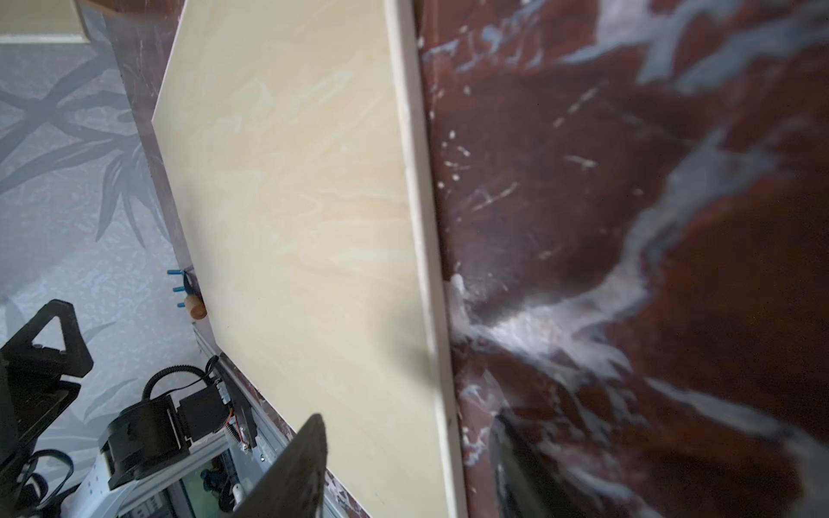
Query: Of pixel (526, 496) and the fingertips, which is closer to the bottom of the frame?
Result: pixel (526, 496)
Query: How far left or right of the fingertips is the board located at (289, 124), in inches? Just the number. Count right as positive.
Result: -2.1
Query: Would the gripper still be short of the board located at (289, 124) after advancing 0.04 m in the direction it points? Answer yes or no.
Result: yes
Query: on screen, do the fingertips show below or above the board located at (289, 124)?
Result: below
